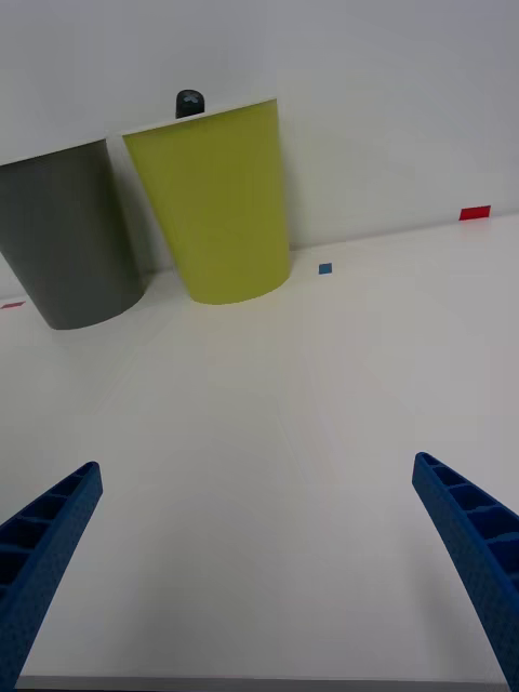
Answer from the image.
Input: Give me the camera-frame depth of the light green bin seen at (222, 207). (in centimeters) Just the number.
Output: 50.8
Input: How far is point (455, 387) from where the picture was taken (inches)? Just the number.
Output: 13.7
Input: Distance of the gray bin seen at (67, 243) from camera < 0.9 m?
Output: Yes
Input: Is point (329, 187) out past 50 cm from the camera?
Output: Yes
